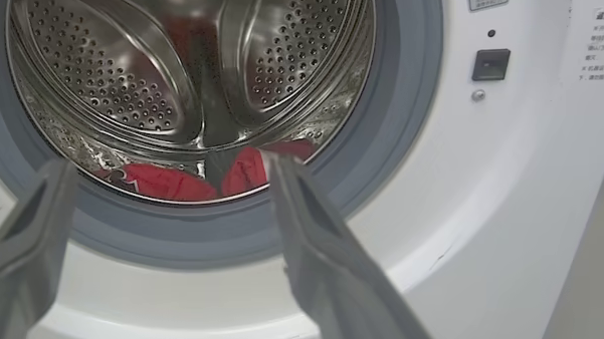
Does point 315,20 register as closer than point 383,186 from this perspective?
No

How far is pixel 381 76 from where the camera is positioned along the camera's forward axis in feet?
1.297

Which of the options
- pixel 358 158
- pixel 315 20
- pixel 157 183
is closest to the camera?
pixel 358 158

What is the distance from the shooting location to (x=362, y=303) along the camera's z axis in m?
0.073

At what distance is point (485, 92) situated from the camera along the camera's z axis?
0.391m

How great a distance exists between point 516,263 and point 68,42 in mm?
614

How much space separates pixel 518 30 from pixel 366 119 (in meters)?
0.119

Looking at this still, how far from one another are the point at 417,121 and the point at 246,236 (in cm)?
16.1

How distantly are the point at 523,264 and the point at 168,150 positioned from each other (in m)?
0.518

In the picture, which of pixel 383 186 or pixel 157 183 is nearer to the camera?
pixel 383 186

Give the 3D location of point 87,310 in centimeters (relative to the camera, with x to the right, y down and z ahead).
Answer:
(-19.1, 12.9, 42.1)

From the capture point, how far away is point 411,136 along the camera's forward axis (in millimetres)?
398

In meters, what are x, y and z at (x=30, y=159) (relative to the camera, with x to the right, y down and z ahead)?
(-0.208, -0.006, 0.348)

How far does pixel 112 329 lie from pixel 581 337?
0.698 meters

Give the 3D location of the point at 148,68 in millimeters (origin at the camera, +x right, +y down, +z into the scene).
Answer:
(-231, -153, 715)

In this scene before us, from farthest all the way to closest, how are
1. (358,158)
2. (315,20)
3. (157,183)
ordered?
(315,20)
(157,183)
(358,158)

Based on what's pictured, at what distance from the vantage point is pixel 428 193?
42.8 cm

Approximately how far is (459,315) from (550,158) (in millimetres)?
159

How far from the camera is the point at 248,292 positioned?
0.447 m

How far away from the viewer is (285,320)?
1.523ft

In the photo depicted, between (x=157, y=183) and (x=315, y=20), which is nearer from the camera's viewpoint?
(x=157, y=183)

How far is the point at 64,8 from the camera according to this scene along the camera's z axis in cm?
64.0

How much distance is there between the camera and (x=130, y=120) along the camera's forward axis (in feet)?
2.457
